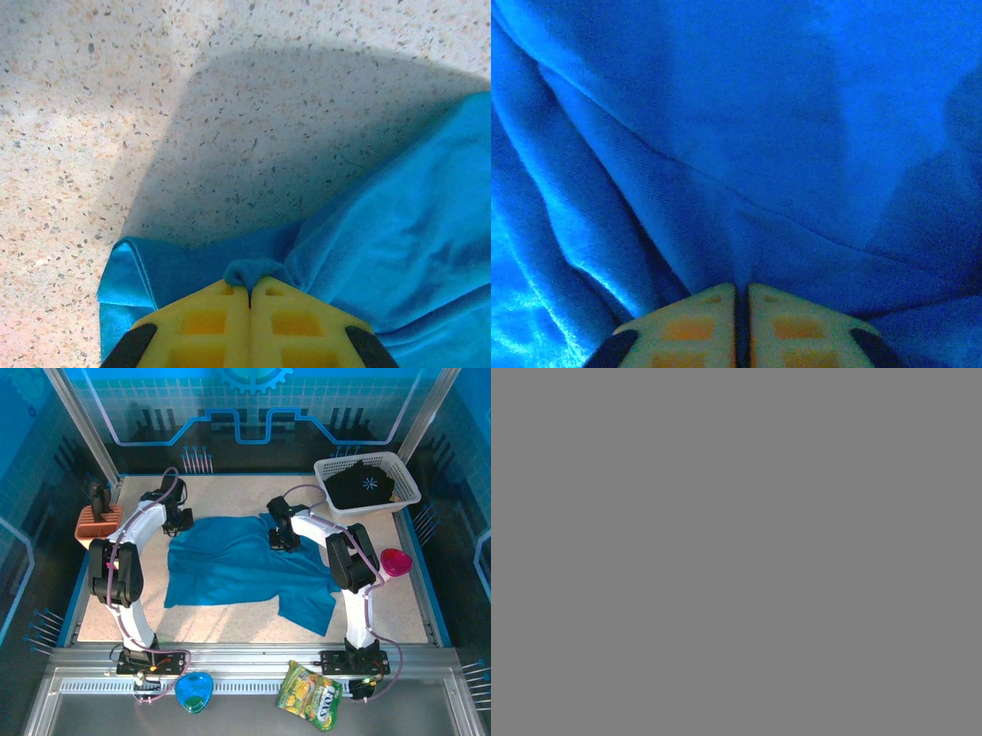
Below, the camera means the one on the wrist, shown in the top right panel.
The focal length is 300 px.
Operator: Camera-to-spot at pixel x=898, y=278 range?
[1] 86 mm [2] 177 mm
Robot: 1
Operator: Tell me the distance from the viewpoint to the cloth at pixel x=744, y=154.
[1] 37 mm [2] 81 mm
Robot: 2
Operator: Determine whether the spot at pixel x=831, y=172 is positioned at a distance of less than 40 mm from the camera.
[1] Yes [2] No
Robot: 2
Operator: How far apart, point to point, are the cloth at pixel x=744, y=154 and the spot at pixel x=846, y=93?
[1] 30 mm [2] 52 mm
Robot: 1
